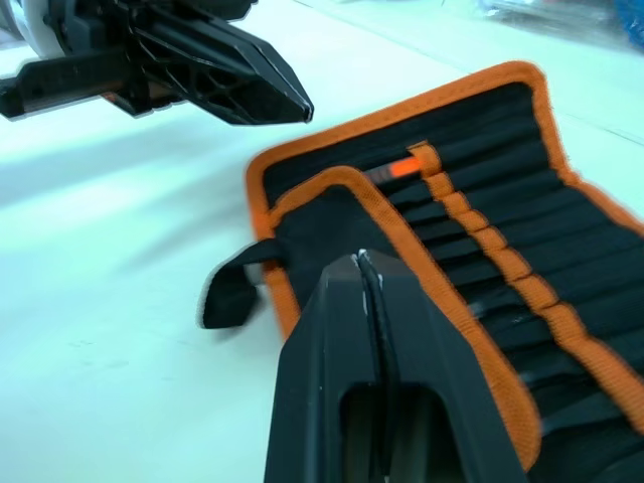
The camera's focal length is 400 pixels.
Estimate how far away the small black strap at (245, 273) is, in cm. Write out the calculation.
Actual size ≈ 4.8 cm
Endpoints: (209, 328), (269, 238)
Size in the image = √((269 − 209)² + (328 − 238)²) = 108 px
Distance = focal length × actual size ÷ size in the image = 400 × 4.8 ÷ 108 = 17.8 cm
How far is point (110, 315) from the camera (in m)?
0.181
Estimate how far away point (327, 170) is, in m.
0.197
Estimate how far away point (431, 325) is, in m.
0.066
